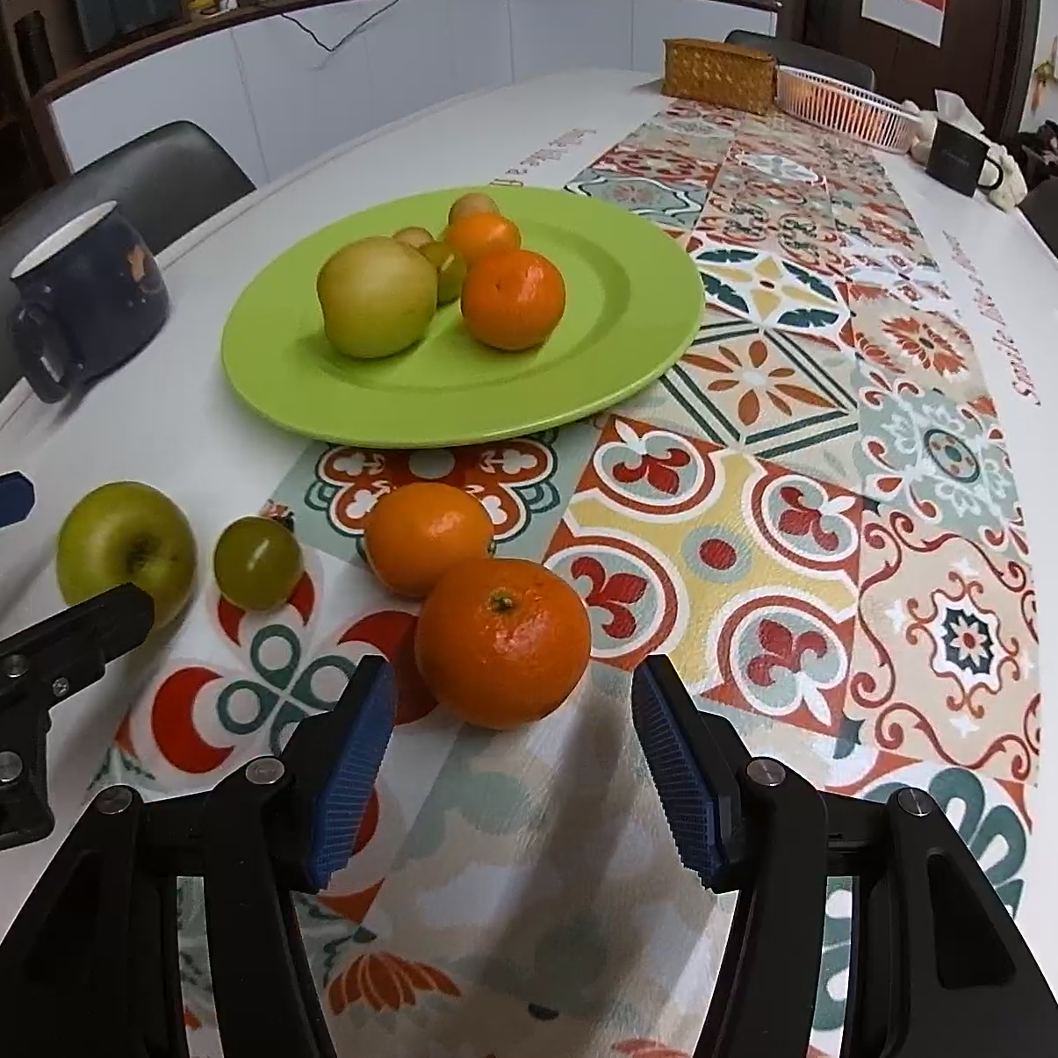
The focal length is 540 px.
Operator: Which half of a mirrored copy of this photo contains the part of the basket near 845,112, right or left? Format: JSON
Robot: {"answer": "left"}
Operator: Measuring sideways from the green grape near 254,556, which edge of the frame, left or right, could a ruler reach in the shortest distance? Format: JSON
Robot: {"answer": "left"}
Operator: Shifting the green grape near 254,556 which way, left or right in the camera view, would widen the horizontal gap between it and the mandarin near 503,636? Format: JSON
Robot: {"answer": "left"}
